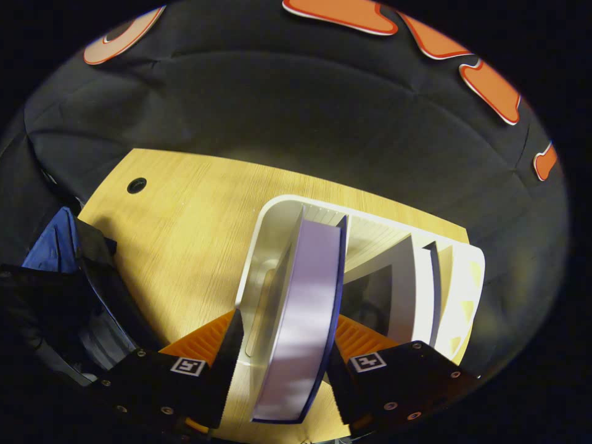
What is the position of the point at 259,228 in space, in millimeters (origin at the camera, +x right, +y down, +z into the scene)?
(-34, 7, 182)

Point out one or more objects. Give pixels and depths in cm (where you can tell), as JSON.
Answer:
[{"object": "thick book", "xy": [306, 290], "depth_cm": 10.5}, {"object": "schoolbag", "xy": [54, 252]}, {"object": "white bookshelf", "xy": [271, 222], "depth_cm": 21.8}]

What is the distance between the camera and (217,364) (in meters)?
0.066

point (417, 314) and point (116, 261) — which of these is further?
point (116, 261)

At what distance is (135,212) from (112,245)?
0.100 meters

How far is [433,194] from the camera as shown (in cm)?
39.4

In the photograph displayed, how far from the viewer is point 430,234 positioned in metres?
0.225

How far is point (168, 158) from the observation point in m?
0.422

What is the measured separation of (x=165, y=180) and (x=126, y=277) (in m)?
0.269

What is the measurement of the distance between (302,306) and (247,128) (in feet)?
1.173

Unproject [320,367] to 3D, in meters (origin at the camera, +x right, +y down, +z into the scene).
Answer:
(0.017, 0.089, 0.079)

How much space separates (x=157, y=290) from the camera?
26.3cm

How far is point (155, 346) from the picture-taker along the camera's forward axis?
18.7cm

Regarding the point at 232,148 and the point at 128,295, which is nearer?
the point at 128,295

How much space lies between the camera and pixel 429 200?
42.3cm

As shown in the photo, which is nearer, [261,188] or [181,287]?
[181,287]

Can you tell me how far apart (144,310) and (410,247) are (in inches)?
15.44

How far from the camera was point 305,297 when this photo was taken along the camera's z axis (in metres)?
0.102
